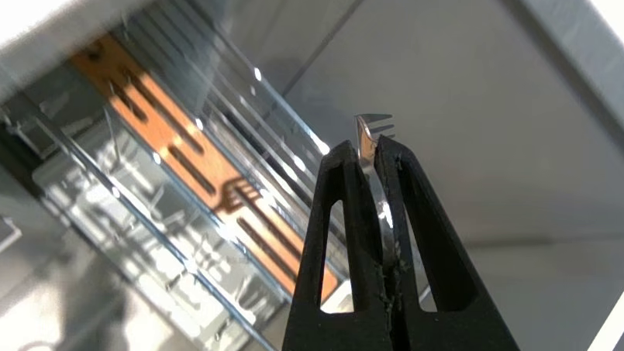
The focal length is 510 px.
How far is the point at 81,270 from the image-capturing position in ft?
3.12

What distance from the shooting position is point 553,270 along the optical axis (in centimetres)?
53.5

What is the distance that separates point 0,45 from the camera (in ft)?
0.58

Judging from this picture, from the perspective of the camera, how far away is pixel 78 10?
19.1cm

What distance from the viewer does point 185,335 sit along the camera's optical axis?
38.51 inches

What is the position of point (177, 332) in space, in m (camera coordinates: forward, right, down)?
(0.977, -0.260, 0.306)

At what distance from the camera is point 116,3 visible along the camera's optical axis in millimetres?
207

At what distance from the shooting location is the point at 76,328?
940mm

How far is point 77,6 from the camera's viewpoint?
0.618ft

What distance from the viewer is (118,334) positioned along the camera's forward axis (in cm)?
95.3

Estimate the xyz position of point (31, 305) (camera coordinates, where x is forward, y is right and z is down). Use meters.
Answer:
(0.930, -0.513, 0.239)
